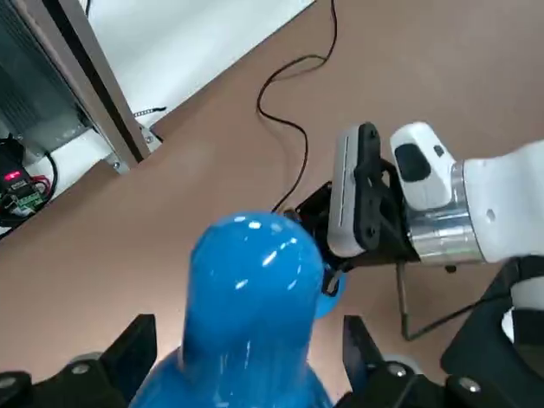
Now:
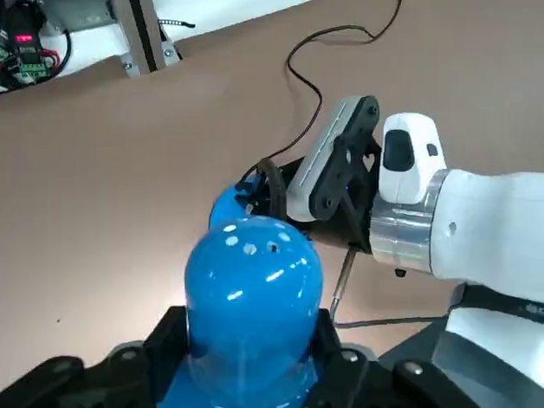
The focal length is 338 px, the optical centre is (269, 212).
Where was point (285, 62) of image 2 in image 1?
[256, 110]
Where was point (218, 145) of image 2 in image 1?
[225, 207]
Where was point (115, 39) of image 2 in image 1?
[95, 144]
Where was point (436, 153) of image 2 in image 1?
[442, 152]
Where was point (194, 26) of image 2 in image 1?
[165, 108]
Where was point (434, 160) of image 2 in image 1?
[444, 159]
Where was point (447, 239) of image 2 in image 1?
[490, 225]
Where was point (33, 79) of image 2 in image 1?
[32, 209]
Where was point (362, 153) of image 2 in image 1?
[380, 175]
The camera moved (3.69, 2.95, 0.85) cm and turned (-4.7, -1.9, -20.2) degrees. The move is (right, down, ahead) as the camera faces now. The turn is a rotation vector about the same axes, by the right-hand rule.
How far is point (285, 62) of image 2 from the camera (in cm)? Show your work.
Match in image 1: (256, 110)
Lens distortion: small
Corrected for the turn = (256, 110) rotated by (4.7, 1.9, 20.2) degrees = (309, 83)
Shift in x = 309 - 285 = 24 px
Pixels from centre = 309 - 269 = 40 px
Depth = (focal length * move right - pixels from centre * move ahead) / shift = (338 * 3.69 - 40 * 0.85) / 24 = (1247.22 - 34) / 24 = 1213.22 / 24 = 50.6 cm
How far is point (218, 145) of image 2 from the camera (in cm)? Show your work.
Match in image 1: (225, 207)
Lens distortion: small
Corrected for the turn = (225, 207) rotated by (4.7, 1.9, 20.2) degrees = (245, 167)
Shift in x = 245 - 218 = 27 px
Pixels from centre = 245 - 269 = -24 px
Depth = (focal length * move right - pixels from centre * move ahead) / shift = (338 * 3.69 - (-24) * 0.85) / 27 = (1247.22 - (-20.4)) / 27 = 1267.62 / 27 = 46.9 cm
